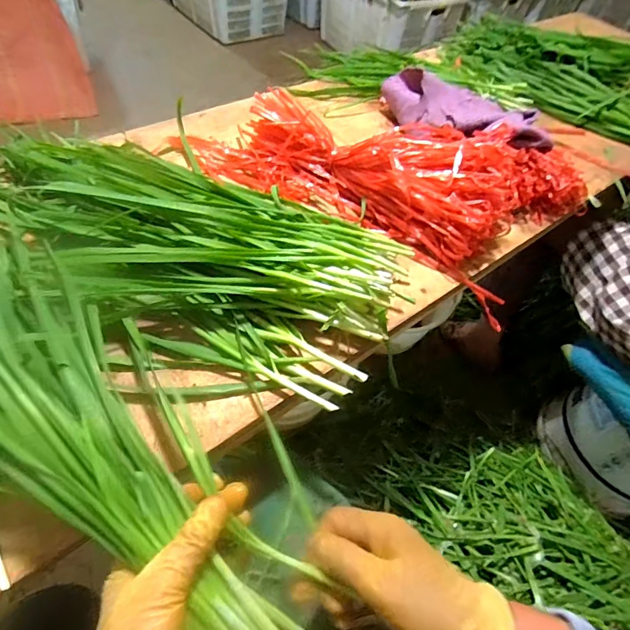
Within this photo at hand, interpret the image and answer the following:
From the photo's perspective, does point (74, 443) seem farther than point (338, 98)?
No

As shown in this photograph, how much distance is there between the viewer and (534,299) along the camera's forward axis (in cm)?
105.0

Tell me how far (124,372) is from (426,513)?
1.751 feet

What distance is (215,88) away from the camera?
78.89 inches

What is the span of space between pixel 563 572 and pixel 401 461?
0.29 meters

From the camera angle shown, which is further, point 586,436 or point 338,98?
point 586,436

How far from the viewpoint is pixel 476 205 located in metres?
0.46

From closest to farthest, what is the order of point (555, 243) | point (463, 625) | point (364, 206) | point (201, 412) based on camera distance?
point (463, 625) → point (201, 412) → point (364, 206) → point (555, 243)

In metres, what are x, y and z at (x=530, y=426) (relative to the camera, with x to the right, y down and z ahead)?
(0.544, 0.281, 1.062)

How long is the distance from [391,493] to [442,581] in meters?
0.49

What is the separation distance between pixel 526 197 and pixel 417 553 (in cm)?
45.9

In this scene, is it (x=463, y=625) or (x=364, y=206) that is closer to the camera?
(x=463, y=625)

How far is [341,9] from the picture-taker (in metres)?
2.08

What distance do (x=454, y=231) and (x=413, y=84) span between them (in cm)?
30.5

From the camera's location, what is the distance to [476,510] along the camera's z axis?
65.7 centimetres

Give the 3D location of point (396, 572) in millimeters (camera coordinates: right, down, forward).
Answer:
(51, 161, 263)

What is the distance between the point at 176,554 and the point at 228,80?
2283 mm

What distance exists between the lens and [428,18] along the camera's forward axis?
6.179 ft

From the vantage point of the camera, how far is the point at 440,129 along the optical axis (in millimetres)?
539

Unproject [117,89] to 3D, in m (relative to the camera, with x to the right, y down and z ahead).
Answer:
(-0.882, -1.005, 1.873)

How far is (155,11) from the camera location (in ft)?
7.45

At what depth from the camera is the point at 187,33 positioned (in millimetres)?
2229

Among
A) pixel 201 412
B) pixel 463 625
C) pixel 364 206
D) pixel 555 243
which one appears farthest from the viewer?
pixel 555 243
